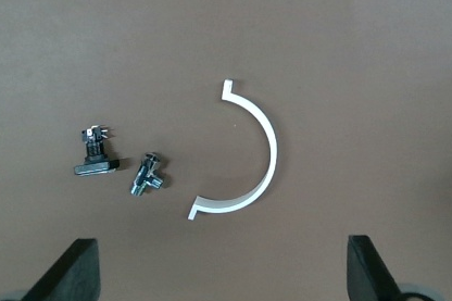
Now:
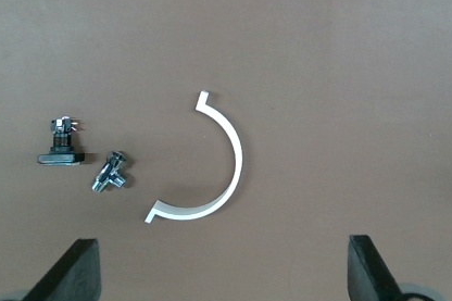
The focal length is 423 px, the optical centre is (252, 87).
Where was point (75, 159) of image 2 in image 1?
[110, 166]
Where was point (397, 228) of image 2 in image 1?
[447, 193]
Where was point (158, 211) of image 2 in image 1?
[199, 207]
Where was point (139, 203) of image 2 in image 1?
[180, 201]
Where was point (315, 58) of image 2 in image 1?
[336, 28]
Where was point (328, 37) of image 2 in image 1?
[347, 5]
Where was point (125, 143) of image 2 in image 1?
[157, 144]
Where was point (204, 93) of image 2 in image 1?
[228, 82]
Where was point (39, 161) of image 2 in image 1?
[76, 172]
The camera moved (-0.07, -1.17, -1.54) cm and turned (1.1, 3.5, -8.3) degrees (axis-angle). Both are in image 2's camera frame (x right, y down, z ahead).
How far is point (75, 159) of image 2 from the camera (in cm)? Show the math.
In image 1: (110, 166)
Lens distortion: small
Corrected for the turn = (110, 166) rotated by (-1.1, -3.5, 8.3) degrees = (69, 153)
Shift in x = 69 - 75 = -6 px, too small to triangulate
Estimated depth ≈ 57.0 cm
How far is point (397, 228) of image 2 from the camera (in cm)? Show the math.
In image 1: (447, 193)
Lens distortion: small
Corrected for the turn = (447, 193) rotated by (-1.1, -3.5, 8.3) degrees = (400, 224)
Shift in y = 224 - 228 = -4 px, too small to triangulate
Estimated depth ≈ 57.8 cm
